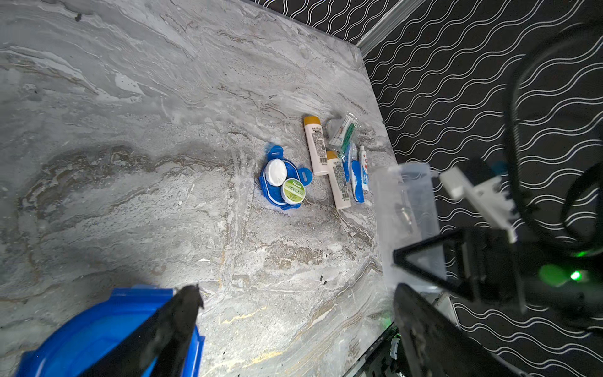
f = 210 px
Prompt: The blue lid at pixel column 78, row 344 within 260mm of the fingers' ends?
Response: yes

